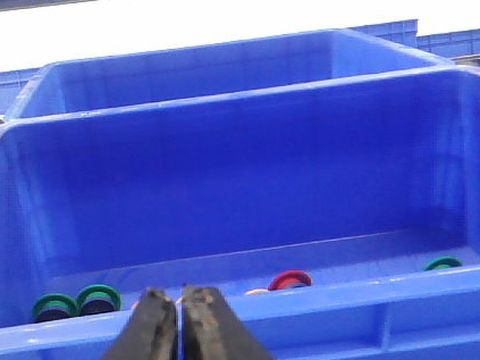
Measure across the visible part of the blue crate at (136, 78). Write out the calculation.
Real size ≈ 42.4 cm
Edge pixels: (21, 92), (402, 46)
Apparent size = √((402 − 21)² + (92 − 46)²) = 384 px
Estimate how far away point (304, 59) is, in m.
0.788
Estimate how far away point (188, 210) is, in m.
0.529
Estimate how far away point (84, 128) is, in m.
0.488
